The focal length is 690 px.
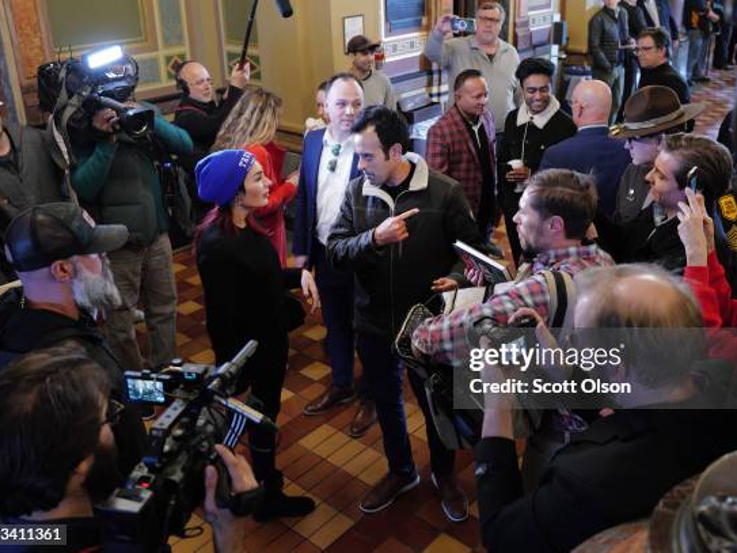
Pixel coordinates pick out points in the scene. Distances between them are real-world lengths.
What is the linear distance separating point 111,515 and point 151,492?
0.07 meters

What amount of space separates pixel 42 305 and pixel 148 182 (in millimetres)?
1483

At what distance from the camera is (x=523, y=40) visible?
7355 mm

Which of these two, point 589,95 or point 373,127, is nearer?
point 373,127

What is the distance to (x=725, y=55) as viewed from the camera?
10226mm

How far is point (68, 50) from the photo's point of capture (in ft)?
16.5

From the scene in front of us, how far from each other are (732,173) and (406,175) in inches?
40.9

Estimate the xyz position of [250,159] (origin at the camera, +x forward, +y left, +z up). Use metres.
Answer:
(2.31, 0.39, 0.39)

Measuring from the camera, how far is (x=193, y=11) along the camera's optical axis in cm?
584

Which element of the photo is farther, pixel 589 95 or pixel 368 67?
pixel 368 67

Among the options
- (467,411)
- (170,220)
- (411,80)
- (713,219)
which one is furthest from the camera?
(411,80)

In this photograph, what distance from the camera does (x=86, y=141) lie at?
3.01 m

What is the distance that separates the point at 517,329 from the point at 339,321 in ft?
5.60

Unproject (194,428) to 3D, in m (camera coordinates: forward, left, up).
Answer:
(1.35, 0.34, -0.30)

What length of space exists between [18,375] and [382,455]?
1.94 meters

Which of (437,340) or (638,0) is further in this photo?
(638,0)

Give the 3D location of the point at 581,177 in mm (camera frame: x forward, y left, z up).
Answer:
(1855, -577, 268)

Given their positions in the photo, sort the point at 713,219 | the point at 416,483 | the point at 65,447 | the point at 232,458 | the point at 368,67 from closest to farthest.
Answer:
the point at 65,447 < the point at 232,458 < the point at 713,219 < the point at 416,483 < the point at 368,67

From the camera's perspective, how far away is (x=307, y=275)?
8.59ft

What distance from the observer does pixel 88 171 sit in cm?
296

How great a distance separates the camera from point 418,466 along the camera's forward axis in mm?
2839

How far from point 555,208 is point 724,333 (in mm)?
491

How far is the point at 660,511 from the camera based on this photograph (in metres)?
0.75
